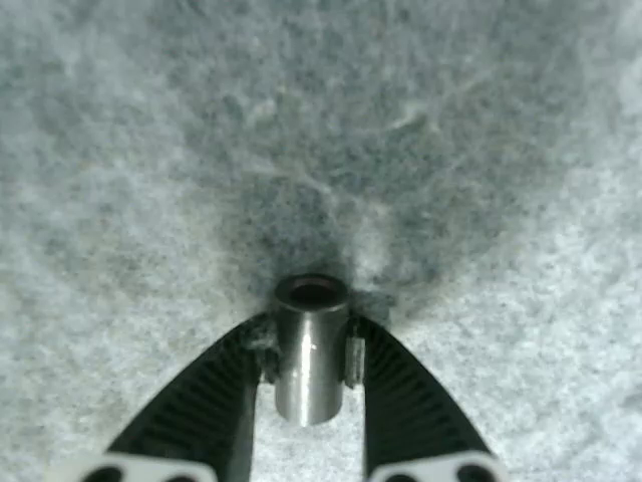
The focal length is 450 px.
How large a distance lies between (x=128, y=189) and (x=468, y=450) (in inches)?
4.04

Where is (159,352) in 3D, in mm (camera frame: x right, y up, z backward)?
(-57, -37, -150)

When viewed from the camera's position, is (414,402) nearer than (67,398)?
Yes

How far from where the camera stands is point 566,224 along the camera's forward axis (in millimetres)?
128

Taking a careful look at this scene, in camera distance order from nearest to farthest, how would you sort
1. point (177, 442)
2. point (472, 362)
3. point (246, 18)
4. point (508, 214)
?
1. point (177, 442)
2. point (246, 18)
3. point (508, 214)
4. point (472, 362)

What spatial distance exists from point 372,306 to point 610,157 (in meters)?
0.077

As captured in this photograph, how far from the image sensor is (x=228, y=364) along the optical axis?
0.336ft

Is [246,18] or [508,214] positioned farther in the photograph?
[508,214]

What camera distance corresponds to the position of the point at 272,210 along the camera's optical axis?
0.417 ft

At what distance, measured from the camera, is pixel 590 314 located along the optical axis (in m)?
0.141

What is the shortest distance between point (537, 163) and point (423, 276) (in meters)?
0.044

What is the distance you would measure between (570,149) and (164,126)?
10.5 cm

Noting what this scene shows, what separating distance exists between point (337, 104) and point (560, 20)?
55 millimetres

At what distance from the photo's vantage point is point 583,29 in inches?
4.18

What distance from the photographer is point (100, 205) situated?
12.4cm

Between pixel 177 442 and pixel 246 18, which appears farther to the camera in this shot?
pixel 246 18

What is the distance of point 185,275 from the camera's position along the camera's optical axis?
0.440 ft

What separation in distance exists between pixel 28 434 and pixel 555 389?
7.44 inches

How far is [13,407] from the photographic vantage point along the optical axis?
6.45 inches

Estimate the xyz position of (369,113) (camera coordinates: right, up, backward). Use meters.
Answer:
(0.009, 0.033, -0.116)

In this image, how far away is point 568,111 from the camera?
0.376 ft

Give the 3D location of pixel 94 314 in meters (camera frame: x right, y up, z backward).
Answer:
(-0.074, -0.023, -0.140)

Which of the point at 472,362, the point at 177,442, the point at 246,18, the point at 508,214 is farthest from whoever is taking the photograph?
the point at 472,362
